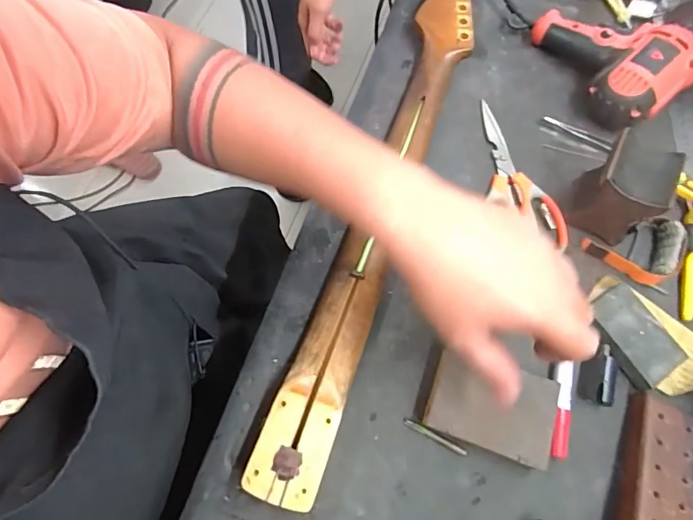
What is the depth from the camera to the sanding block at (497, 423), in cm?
36.6
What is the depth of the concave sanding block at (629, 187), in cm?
42.0
